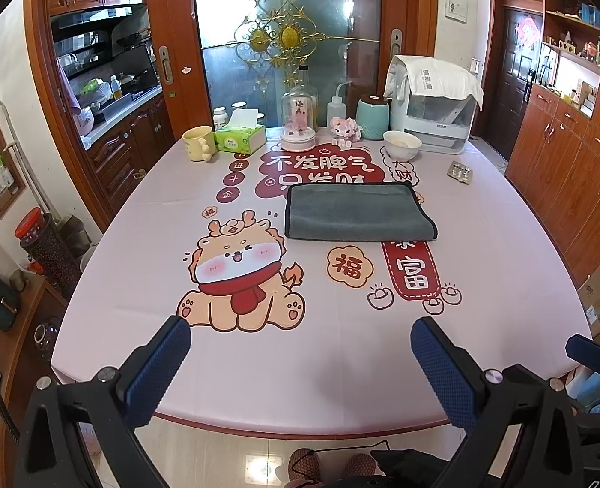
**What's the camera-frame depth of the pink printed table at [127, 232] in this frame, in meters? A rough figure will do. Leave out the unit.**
0.53

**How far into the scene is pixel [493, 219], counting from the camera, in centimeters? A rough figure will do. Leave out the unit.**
53

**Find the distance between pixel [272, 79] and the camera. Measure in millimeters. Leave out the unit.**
797

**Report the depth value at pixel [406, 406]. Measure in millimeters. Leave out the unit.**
287

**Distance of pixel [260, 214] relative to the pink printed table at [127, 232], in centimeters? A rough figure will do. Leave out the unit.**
33

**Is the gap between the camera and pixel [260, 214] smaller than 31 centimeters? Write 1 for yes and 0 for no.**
0

